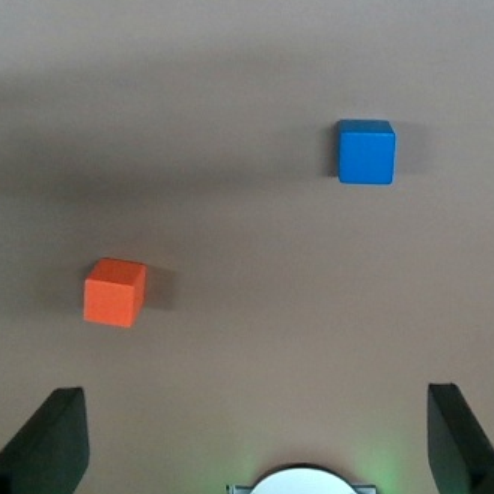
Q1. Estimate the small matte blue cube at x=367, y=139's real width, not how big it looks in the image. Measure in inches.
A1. 2.0 in

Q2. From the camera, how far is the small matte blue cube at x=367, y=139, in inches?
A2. 20.5 in

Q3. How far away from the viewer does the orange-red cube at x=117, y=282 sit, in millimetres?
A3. 587 mm

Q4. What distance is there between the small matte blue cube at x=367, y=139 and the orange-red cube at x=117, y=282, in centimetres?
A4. 29.0 cm

